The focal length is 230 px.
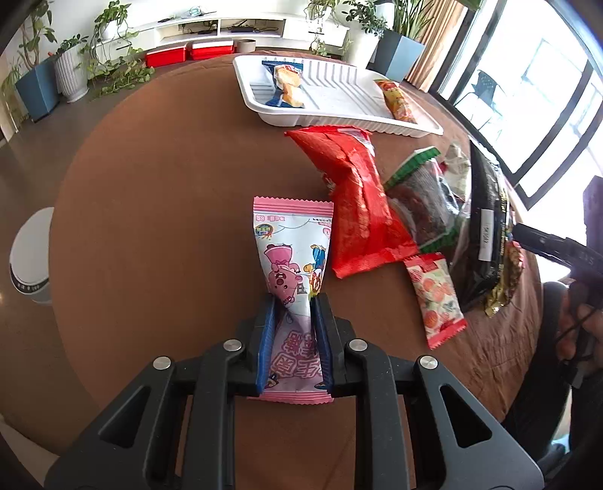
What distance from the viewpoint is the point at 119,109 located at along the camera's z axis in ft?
0.75

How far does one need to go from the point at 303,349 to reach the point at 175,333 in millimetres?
84

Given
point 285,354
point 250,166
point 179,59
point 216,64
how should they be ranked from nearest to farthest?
1. point 285,354
2. point 250,166
3. point 216,64
4. point 179,59

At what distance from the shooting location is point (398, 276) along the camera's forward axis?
0.17 m

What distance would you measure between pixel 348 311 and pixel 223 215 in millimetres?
117

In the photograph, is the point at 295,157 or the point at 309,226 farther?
the point at 295,157

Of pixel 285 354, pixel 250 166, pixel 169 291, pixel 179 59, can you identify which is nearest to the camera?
pixel 285 354

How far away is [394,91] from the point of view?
1.014 ft

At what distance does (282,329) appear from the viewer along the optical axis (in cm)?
10.7

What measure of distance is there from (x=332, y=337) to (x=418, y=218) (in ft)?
0.49

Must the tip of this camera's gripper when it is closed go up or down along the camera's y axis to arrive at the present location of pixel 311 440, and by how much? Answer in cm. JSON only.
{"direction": "down", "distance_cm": 9.5}

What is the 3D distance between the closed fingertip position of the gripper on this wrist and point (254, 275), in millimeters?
40

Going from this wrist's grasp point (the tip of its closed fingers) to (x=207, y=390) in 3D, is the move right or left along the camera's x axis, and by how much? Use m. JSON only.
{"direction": "left", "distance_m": 0.026}

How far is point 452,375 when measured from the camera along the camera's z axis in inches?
2.18

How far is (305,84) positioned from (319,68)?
6.1 centimetres

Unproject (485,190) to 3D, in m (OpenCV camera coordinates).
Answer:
(0.169, -0.046, 0.154)

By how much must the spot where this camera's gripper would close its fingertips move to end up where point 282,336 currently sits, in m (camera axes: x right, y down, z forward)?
(-0.007, 0.011, -0.025)

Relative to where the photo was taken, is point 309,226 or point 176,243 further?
point 176,243

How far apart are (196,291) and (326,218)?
0.314ft

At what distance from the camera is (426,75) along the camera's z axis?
2011mm

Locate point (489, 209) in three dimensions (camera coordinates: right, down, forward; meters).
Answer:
(0.170, -0.028, 0.151)

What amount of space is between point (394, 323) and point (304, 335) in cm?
8.7

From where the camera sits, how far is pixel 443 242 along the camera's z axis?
18.0 cm

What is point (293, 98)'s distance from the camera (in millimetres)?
235

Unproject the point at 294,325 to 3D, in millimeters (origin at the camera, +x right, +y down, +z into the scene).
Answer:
(-1, 40, 106)

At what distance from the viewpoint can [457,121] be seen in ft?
6.70

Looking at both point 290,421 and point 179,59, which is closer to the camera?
point 290,421
